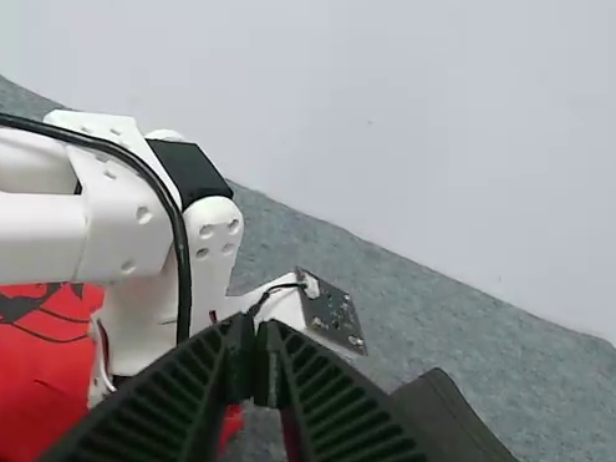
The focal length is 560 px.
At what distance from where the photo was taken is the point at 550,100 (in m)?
0.560

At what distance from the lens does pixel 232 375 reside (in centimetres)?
12.1

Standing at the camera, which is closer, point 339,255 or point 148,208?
point 148,208

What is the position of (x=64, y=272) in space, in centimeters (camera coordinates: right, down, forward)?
(-7.6, 1.3, 17.4)

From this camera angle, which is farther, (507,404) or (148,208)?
(507,404)

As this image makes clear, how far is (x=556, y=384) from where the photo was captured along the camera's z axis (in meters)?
0.590

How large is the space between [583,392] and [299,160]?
1.277 ft

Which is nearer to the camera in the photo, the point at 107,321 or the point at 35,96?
the point at 107,321

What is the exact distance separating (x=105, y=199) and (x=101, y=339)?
0.084m

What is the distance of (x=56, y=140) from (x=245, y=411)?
264 mm

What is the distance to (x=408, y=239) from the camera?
0.655 metres

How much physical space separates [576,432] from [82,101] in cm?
60.3

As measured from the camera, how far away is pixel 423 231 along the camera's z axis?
0.648m

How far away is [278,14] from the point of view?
542mm

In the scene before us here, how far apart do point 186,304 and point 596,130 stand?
51.4 centimetres

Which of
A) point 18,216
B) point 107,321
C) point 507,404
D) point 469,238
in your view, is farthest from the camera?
point 469,238

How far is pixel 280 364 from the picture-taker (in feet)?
0.388

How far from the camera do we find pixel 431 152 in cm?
59.8

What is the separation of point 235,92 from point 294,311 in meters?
0.391

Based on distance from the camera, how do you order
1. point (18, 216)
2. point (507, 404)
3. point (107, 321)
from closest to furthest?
point (18, 216)
point (107, 321)
point (507, 404)

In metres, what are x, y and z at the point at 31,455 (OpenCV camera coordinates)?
(-0.148, 0.120, 0.301)

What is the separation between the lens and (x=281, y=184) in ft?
2.077

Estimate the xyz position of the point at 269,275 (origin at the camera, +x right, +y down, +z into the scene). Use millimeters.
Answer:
(-37, 42, 529)
